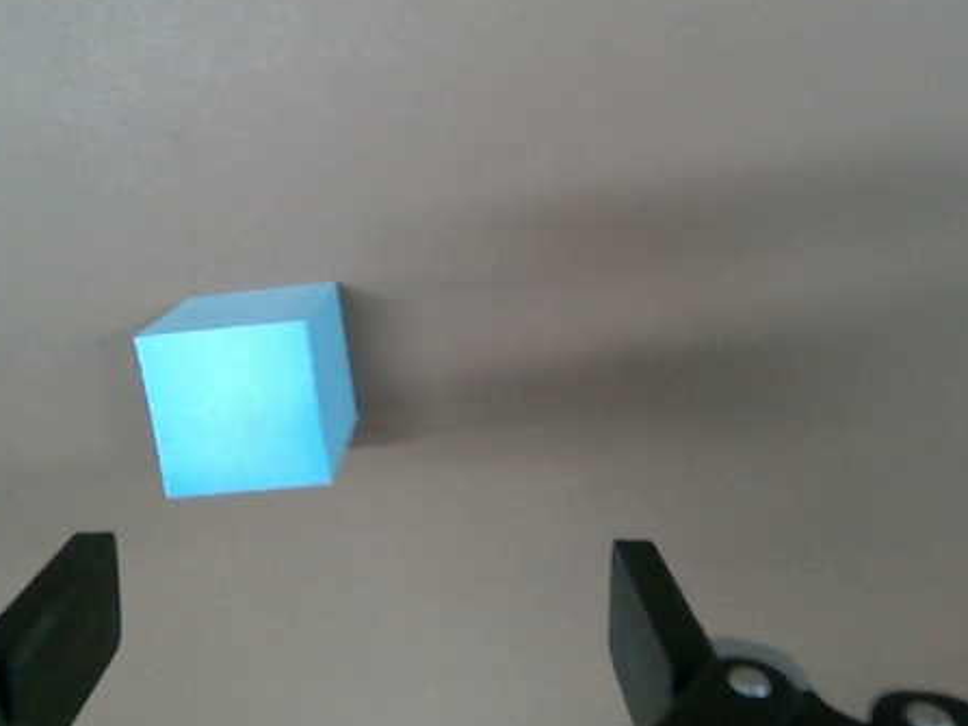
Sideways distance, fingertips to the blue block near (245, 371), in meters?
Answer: Left by 0.048 m
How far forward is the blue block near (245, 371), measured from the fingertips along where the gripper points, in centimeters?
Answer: 11.3 cm
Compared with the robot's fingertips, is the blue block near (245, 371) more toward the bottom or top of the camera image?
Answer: Top
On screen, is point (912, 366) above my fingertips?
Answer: Yes
